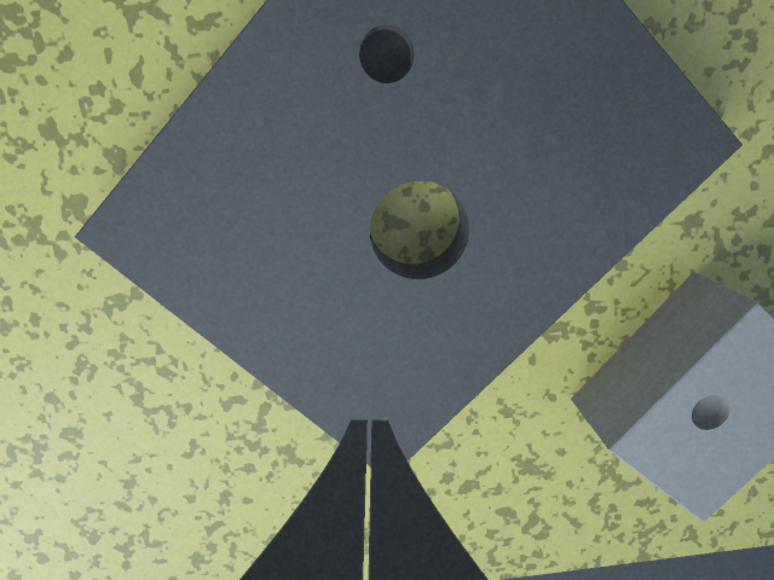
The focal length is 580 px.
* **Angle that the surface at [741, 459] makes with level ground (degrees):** 0
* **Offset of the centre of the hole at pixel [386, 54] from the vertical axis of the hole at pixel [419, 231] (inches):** 2
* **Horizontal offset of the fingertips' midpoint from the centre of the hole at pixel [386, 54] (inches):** 3
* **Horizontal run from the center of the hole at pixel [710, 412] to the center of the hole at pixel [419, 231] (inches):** 5
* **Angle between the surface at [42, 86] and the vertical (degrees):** 90
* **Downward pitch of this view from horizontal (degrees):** 73
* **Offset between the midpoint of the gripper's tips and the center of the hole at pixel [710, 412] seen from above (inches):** 5
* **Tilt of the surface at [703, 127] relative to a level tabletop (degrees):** 0
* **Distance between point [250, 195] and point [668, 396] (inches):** 6
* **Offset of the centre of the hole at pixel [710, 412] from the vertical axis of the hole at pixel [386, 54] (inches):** 6
